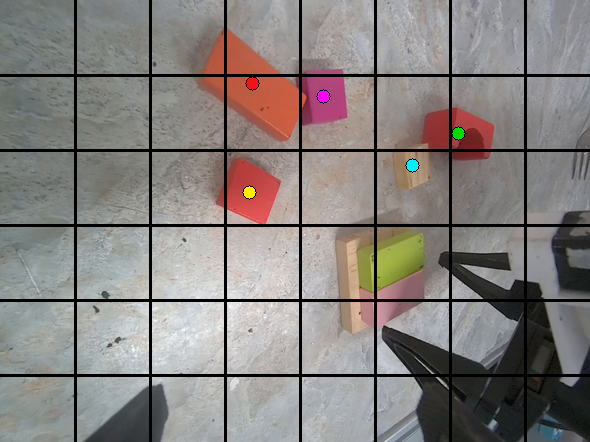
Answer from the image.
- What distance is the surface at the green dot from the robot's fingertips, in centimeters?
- 24.4 cm
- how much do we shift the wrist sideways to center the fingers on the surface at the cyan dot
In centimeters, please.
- right 10.5 cm
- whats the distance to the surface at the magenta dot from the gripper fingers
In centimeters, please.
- 16.9 cm
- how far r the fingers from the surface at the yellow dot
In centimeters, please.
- 11.5 cm
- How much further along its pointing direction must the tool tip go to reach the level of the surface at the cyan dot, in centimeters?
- 18.2 cm
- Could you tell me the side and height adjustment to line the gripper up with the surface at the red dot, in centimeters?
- left 2.1 cm, then up 8.5 cm
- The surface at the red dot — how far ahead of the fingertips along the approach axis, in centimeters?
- 12.6 cm
